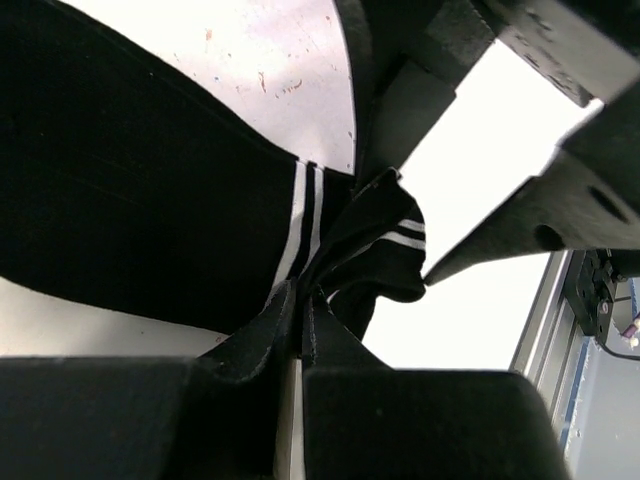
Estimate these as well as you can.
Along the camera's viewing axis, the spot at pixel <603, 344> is 0.340 meters out.
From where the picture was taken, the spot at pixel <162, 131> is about 0.134 meters away.
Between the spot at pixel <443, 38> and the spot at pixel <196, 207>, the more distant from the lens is the spot at pixel <196, 207>.
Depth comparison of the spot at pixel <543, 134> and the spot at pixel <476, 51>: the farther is the spot at pixel <543, 134>.
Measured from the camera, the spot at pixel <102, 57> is 0.124 meters away.
